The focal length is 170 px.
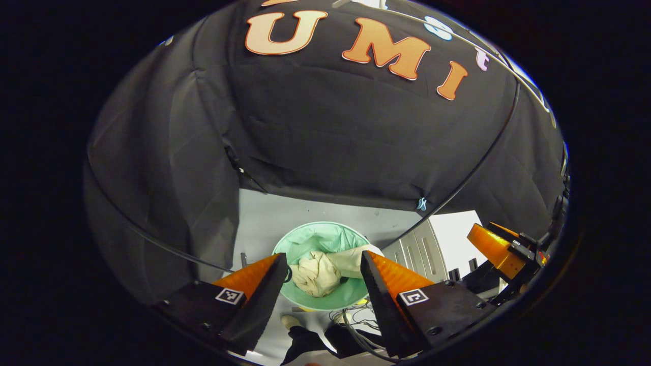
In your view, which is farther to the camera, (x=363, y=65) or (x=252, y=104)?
(x=252, y=104)

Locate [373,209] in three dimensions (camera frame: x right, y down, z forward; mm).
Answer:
(436, 238, 1377)

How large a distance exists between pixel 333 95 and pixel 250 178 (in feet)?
2.45

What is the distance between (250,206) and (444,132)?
53.38 inches

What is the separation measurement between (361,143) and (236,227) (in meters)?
1.01

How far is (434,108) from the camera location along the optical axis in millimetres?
541

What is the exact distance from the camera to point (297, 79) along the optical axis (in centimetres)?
51.4

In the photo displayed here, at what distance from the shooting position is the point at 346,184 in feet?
3.43

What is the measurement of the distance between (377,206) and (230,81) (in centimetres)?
137.6

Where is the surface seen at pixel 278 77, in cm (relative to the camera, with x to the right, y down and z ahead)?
(-18.6, -49.9, 49.9)

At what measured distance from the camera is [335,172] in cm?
95.2

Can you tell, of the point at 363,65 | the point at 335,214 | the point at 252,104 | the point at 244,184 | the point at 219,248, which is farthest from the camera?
the point at 335,214

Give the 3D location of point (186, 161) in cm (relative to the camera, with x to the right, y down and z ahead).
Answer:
(-60.7, -12.1, 51.8)

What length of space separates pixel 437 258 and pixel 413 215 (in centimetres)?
96.6

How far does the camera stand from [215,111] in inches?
22.65

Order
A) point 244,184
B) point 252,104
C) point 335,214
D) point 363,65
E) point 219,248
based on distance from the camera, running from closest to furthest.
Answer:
point 363,65
point 252,104
point 219,248
point 244,184
point 335,214

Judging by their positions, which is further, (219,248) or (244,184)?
(244,184)

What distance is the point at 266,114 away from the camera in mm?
646

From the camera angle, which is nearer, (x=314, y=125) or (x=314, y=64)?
(x=314, y=64)

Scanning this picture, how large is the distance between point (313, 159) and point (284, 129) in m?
0.25

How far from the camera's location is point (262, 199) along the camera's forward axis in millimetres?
1151

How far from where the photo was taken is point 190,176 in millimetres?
552

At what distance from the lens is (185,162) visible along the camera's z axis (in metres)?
0.51
